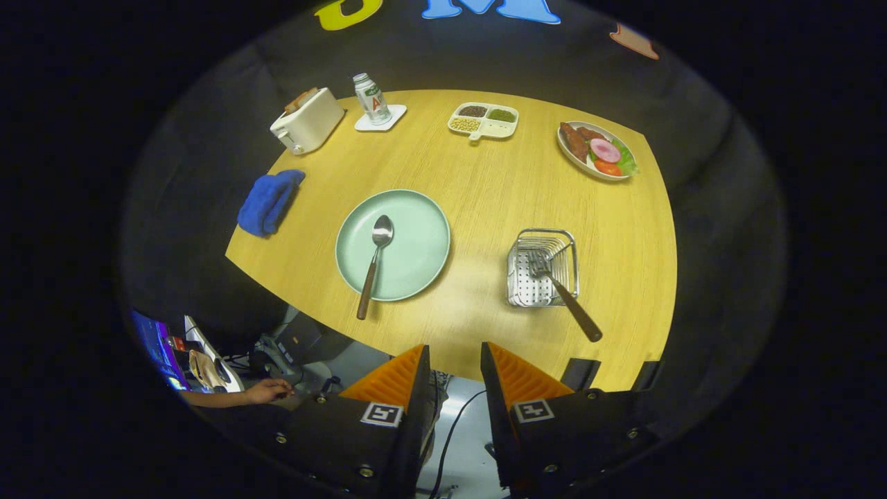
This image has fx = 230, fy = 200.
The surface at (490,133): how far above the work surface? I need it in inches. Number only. 0.7
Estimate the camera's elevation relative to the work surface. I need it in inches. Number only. 13.3
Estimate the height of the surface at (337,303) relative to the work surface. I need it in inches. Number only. 0.0
